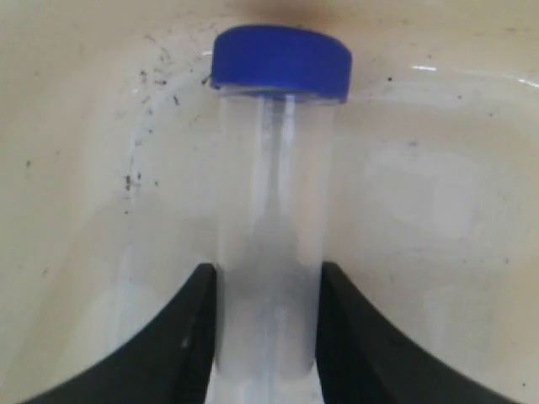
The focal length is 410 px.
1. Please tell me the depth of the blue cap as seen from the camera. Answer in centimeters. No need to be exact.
8 centimetres
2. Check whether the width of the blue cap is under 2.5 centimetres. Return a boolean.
True
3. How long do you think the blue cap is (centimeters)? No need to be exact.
3 centimetres
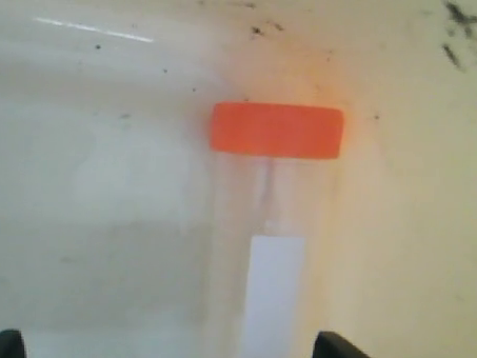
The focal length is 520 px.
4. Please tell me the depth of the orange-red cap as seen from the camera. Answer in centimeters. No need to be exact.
13 centimetres
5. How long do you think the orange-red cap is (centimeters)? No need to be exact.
3 centimetres
